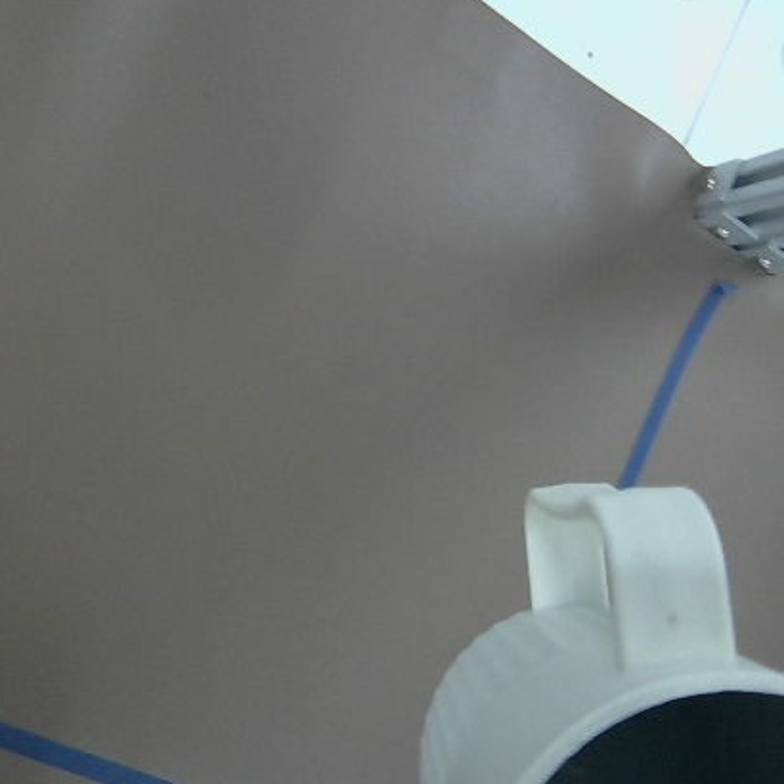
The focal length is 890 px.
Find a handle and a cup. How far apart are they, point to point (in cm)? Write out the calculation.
Handle: at (635, 553), depth: about 14.4 cm
Cup: at (605, 677), depth: about 14.2 cm
Difference across the image: about 2.0 cm
Depth difference = 14.4 - 14.2 = 0.2 cm
Distance = sqrt(difference across the image^2 + depth difference^2) = sqrt(2.0^2 + 0.2^2) = 2.0 cm
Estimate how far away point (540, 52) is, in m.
0.449
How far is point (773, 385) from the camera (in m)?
0.491
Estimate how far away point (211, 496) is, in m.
0.402
